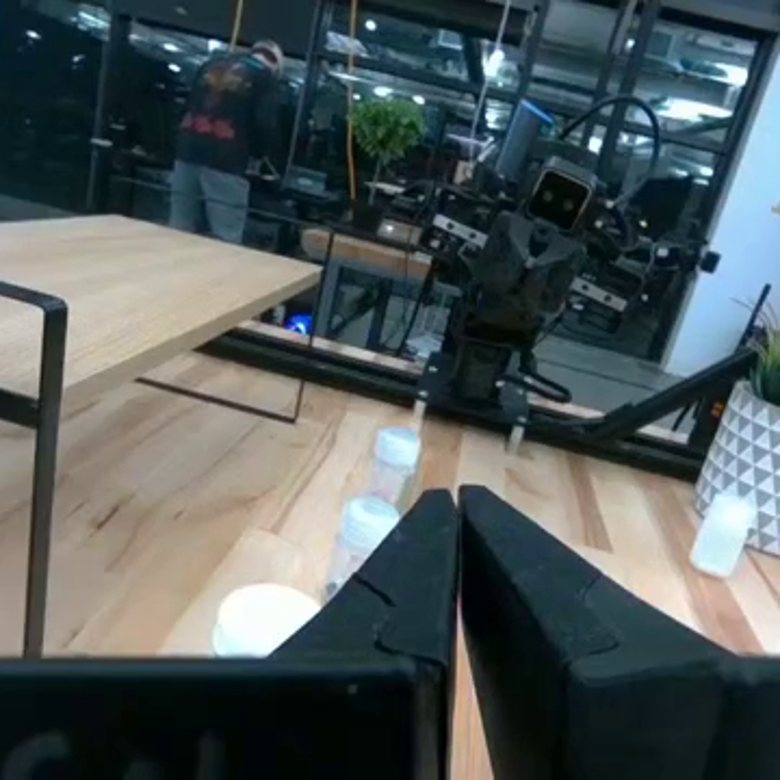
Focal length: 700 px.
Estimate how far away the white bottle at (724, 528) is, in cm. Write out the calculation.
True span: about 6.6 cm
Edge pixels: (706, 573), (738, 497)
Span in the image = sqrt((738 - 706)^2 + (573 - 497)^2) = 82 px
Depth = focal length * true span / span in the image = 700 * 6.6 / 82 = 56.3 cm
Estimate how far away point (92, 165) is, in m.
3.837
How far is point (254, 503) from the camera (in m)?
0.497
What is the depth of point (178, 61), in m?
3.678
